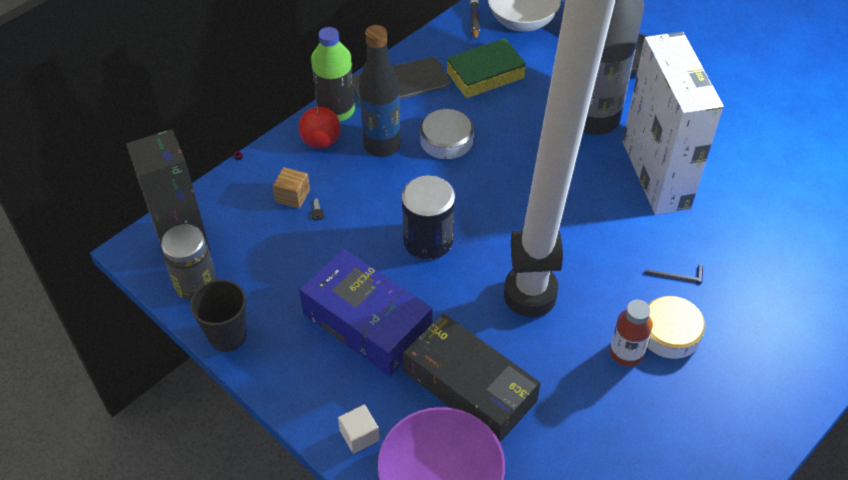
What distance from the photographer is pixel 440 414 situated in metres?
1.310

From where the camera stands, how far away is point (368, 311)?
1.371 meters

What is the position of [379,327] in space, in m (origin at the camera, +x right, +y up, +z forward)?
(-0.059, -0.116, 1.355)

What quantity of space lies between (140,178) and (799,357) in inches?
36.11

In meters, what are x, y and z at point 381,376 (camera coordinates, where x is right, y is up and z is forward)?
(-0.057, -0.184, 1.381)

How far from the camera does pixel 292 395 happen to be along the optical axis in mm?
1364

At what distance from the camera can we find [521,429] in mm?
1332

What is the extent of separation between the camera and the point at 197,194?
158.1 centimetres

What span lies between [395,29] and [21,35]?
3.016ft

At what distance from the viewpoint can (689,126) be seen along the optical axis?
140.5cm

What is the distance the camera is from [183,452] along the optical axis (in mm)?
2275

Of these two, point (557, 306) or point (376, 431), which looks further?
point (557, 306)

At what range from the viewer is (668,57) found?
1.446m

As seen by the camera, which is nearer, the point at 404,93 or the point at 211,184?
the point at 211,184

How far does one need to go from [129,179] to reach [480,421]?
95.4 cm

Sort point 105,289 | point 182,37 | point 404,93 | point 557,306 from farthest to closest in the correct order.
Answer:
point 105,289, point 182,37, point 404,93, point 557,306

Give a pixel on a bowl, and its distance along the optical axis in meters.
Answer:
[524, 13], 1.834 meters

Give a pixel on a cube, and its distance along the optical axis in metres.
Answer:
[291, 187], 1.536 metres

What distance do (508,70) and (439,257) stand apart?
0.387 metres
